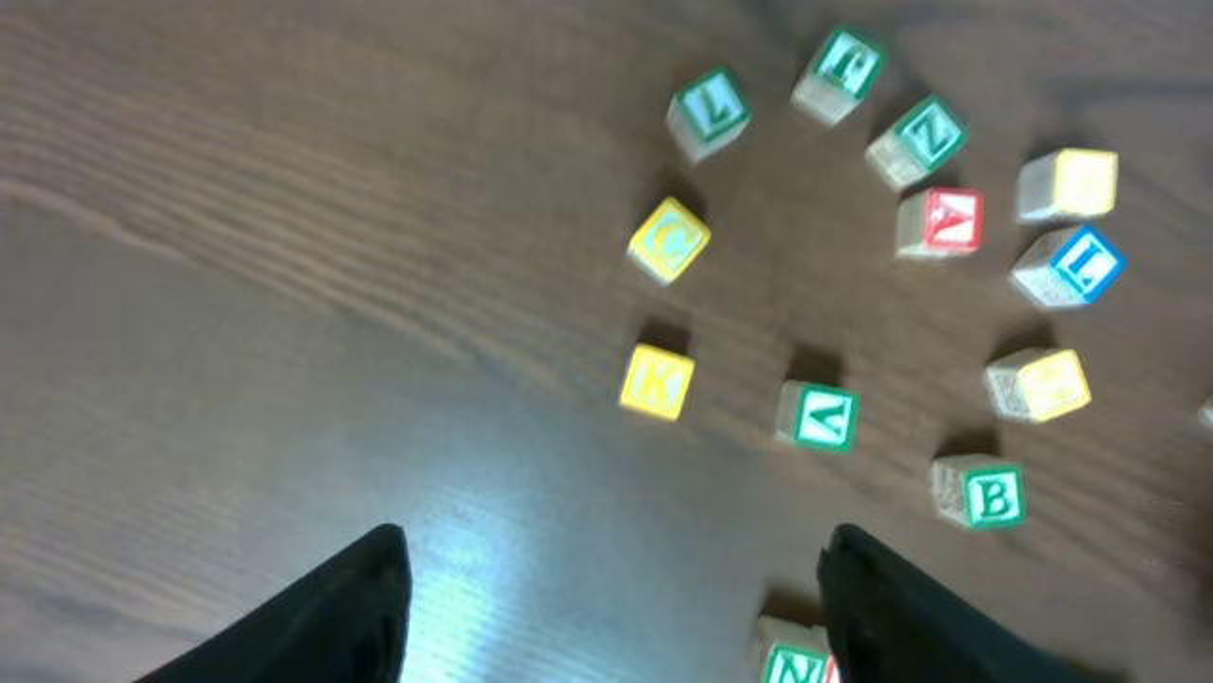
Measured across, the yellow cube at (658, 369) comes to 0.030 metres.
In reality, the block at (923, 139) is 0.030 metres wide.
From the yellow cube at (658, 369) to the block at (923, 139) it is 0.179 metres.
